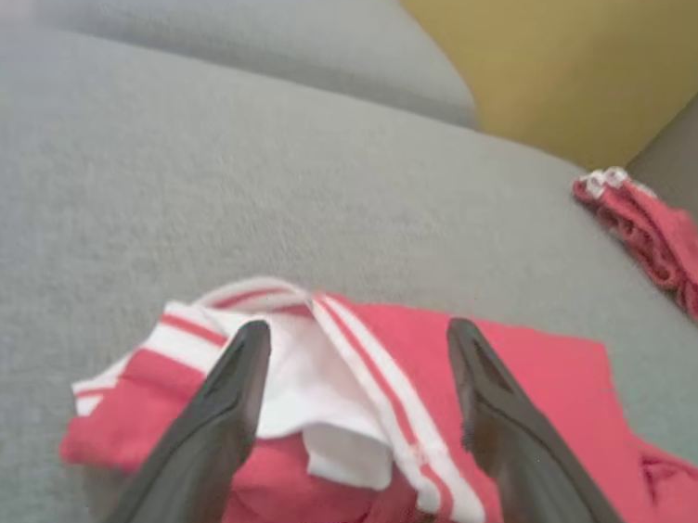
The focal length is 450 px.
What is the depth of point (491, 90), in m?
0.720
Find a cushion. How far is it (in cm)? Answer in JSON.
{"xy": [275, 9], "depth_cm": 51.3}
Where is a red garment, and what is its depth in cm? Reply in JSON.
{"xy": [654, 227], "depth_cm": 38.5}
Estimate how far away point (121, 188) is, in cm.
19.5
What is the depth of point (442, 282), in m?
0.248
